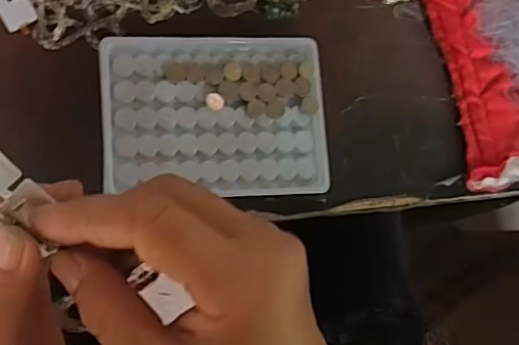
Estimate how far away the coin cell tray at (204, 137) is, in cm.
33.8
